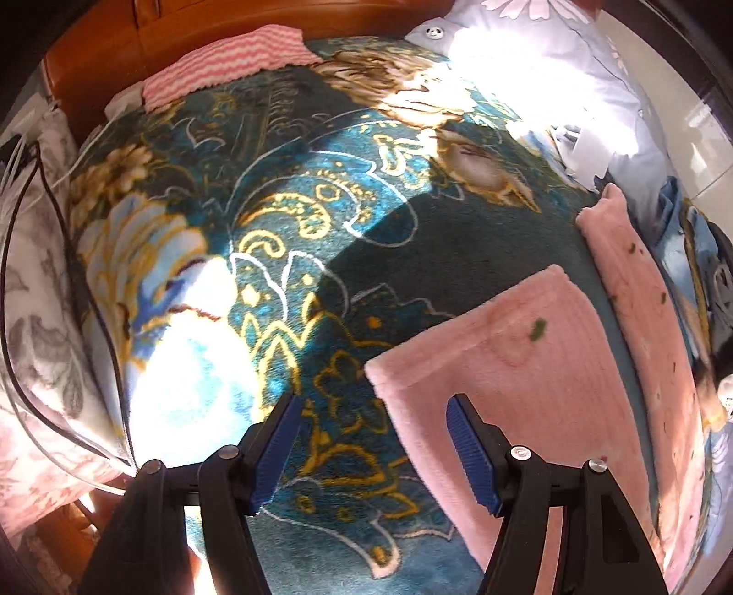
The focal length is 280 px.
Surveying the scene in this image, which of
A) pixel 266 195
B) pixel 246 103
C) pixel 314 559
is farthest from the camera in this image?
pixel 246 103

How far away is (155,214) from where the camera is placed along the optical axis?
0.14 meters

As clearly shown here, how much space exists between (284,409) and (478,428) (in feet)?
0.24

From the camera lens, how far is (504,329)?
0.502 ft

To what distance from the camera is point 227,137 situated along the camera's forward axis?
172 millimetres

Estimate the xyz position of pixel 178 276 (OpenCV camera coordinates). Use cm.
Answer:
(-11.4, -2.7, 13.6)

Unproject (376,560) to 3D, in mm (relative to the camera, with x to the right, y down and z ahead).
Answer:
(3, 132, 114)

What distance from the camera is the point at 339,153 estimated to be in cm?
19.1

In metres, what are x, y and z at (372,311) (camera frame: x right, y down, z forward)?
(0.000, -0.006, 0.159)

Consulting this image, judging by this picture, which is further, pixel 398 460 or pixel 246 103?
pixel 246 103

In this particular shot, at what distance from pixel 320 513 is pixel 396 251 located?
0.526ft

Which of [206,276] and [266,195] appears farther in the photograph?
[266,195]

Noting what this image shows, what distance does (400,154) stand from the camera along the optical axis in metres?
0.21

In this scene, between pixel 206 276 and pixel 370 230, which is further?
pixel 370 230

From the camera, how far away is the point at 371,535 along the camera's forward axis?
119mm

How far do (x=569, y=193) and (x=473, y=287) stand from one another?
0.769 feet

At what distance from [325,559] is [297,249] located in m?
0.18

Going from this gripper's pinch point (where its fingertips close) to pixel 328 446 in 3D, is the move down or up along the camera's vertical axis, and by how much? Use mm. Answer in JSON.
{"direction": "down", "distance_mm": 28}

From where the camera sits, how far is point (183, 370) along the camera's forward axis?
0.407ft

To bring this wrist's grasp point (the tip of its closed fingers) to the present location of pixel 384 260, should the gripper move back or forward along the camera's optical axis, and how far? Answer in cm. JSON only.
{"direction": "forward", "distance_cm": 4.1}

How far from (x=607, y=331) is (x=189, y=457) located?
0.34 metres

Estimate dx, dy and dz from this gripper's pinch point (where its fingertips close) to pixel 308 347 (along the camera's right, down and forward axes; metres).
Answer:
(-0.033, -0.021, 0.014)

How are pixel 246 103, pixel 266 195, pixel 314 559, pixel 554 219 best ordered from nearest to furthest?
pixel 314 559, pixel 266 195, pixel 246 103, pixel 554 219

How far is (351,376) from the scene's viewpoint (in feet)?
0.47

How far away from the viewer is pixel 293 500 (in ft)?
0.39

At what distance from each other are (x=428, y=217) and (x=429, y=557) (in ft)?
0.74

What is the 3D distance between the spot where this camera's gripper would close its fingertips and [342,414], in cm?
2.1
